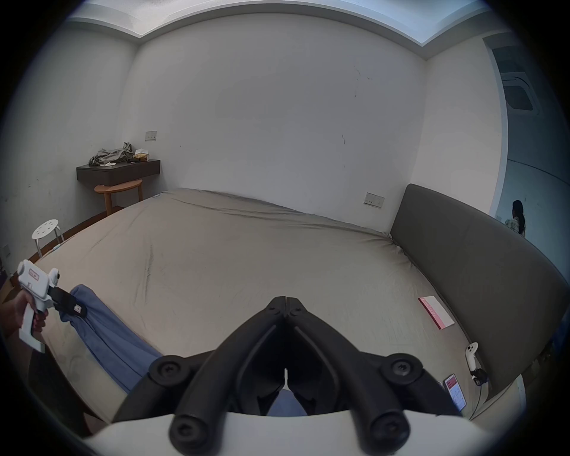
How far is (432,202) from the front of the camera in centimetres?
84.1

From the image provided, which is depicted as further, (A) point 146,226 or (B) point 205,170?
(B) point 205,170

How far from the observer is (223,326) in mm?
381

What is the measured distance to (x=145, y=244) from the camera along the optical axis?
571 millimetres

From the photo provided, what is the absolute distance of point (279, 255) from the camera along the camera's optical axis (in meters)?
0.75

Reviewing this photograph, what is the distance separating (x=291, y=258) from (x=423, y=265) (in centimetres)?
87.3

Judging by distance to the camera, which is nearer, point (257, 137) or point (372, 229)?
point (257, 137)

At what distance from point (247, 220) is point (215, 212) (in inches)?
8.77

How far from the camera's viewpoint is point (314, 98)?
1.02m

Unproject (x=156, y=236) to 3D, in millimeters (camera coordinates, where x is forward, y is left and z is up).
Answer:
(645, 600, -36)

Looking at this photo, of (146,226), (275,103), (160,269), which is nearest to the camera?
(160,269)

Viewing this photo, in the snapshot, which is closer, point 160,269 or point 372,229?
point 160,269

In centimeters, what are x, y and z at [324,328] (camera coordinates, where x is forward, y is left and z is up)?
(7.4, -2.0, -5.0)

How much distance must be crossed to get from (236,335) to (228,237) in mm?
770

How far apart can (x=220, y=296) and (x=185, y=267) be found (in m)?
0.19

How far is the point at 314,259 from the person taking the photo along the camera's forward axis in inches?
30.72

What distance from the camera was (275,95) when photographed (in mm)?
1034

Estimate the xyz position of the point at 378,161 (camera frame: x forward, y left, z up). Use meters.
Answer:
(1.160, -0.760, 0.544)

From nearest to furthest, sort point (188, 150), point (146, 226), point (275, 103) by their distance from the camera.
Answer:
1. point (146, 226)
2. point (275, 103)
3. point (188, 150)

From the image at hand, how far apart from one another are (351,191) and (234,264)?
3.556ft

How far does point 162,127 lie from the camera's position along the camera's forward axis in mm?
1157

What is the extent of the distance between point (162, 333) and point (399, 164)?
1723 millimetres

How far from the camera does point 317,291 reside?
58.4 centimetres
